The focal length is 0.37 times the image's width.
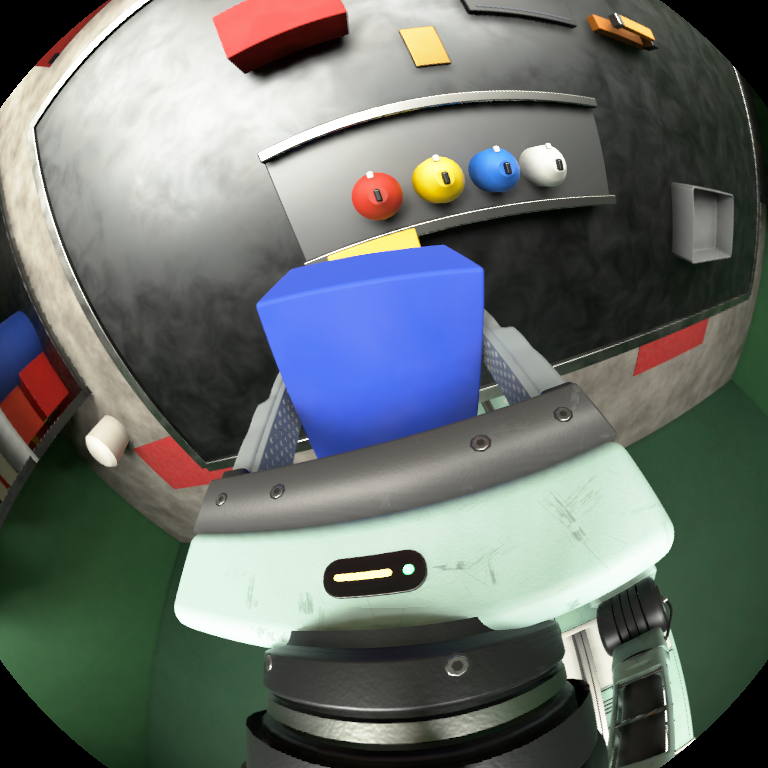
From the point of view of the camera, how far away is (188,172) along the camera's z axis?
20.7cm

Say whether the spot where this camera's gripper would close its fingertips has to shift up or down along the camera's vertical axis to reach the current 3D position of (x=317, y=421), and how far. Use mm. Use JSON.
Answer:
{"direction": "down", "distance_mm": 35}

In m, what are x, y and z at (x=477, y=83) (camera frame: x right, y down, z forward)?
(0.101, -0.324, 0.171)

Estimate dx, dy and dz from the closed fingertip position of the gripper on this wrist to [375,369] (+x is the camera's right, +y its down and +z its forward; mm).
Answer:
(-2, 11, -31)

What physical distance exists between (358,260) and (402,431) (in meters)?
0.089

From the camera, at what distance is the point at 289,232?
27.0 cm

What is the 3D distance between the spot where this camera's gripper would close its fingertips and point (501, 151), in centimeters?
22.6

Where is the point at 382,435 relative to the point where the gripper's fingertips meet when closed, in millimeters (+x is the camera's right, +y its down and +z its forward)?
(0, 43, -7)

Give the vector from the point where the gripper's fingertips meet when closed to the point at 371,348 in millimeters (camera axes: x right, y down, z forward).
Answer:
(-4, 2, -37)

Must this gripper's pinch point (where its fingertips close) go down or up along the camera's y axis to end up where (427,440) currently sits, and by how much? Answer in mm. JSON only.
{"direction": "down", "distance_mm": 30}

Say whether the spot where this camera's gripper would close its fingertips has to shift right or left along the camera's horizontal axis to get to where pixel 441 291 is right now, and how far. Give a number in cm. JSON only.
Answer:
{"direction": "right", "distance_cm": 2.3}

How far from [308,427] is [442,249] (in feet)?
0.372

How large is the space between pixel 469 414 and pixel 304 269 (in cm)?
11.4

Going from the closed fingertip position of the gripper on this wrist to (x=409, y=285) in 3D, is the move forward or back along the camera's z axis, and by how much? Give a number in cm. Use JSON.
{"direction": "back", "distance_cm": 5.1}

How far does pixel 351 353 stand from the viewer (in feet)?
0.380

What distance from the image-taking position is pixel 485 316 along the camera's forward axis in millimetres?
126

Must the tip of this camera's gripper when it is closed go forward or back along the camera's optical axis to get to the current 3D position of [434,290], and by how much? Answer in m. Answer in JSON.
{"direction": "back", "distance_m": 0.050}

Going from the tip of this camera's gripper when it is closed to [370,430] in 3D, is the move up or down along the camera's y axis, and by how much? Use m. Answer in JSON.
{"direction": "down", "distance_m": 0.040}

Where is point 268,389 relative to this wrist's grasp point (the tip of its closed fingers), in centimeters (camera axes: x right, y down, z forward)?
(-16.6, 2.5, 23.8)

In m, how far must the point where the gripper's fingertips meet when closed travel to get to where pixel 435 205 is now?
0.191
